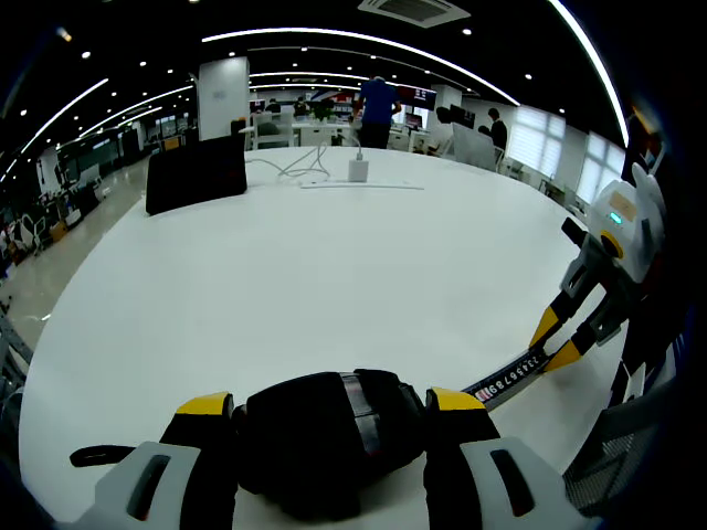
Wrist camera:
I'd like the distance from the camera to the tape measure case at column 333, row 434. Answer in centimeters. Maybe 6 centimeters.
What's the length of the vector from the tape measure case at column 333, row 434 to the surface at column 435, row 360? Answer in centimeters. That's roughly 14 centimeters.
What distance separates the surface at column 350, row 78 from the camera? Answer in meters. It's 4.30 meters away.
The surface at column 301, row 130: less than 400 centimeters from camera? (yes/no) Yes
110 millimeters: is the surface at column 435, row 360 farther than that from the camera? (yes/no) Yes
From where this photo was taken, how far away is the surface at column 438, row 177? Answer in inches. 27 inches.
